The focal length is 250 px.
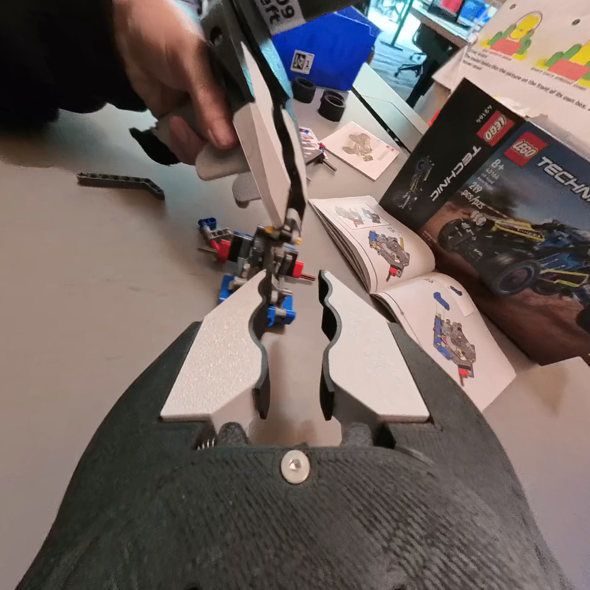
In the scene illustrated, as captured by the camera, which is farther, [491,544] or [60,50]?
[60,50]

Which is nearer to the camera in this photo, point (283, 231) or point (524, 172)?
point (283, 231)

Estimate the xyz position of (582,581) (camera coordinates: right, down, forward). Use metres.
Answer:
(0.193, 0.192, 0.166)

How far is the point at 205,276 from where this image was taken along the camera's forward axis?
0.662 feet

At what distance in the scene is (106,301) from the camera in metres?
0.169

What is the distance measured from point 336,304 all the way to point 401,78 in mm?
4769

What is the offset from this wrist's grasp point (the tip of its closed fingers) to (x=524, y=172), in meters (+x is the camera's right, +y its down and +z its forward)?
(0.195, -0.090, 0.058)

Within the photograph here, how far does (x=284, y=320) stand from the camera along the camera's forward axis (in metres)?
0.190

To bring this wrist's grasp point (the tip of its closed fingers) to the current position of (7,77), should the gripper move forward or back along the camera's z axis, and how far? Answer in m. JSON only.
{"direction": "forward", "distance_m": 0.031}

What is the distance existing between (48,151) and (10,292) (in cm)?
14.8

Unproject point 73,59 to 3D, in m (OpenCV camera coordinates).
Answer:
(-0.162, -0.173, 0.182)

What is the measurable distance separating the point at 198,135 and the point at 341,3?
126mm

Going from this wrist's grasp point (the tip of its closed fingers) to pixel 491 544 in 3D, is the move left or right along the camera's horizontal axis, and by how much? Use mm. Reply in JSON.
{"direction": "right", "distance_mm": 32}

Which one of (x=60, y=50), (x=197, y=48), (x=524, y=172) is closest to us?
(x=197, y=48)

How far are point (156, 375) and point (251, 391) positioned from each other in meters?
0.029

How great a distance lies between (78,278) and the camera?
171 mm

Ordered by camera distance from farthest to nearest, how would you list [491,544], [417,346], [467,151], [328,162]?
1. [328,162]
2. [467,151]
3. [417,346]
4. [491,544]

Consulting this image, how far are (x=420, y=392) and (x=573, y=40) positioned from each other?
46.3cm

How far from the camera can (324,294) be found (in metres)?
0.121

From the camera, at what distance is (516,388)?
0.238 m

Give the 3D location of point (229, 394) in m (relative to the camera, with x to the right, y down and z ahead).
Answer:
(-0.018, 0.027, 0.068)

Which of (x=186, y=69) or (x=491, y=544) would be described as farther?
(x=186, y=69)

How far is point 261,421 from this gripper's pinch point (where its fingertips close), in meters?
0.098

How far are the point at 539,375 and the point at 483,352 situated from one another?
0.075m

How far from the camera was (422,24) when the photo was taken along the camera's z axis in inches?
75.38

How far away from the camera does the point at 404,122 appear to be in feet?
1.796

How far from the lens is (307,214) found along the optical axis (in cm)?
28.2
